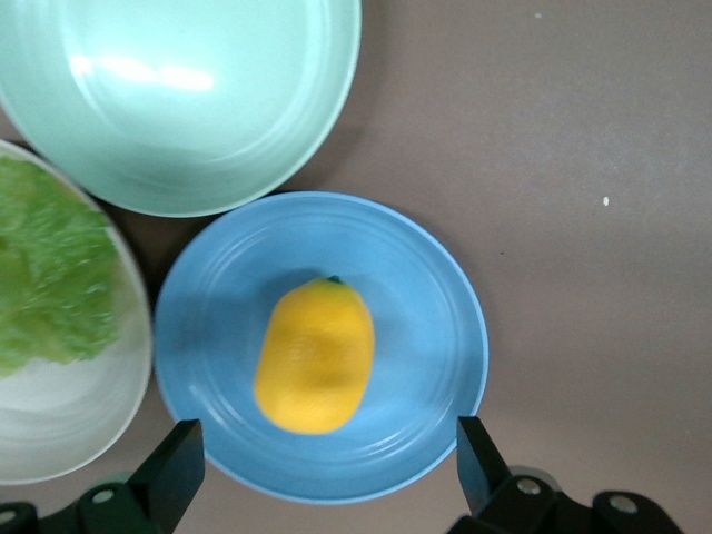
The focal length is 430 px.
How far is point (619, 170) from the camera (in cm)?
23.9
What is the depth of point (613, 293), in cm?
25.6
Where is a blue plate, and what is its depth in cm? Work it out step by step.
Location: (439, 323)
Edge pixels: (155, 348), (487, 348)
Apparent span = 487 - 155 = 332 px
Actual span: about 19.6 cm
Distance = focal length * actual span / apparent span = 430 * 19.6 / 332 = 25.4 cm
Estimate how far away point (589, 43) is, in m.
0.225
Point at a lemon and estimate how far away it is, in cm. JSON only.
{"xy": [317, 356], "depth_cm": 21.7}
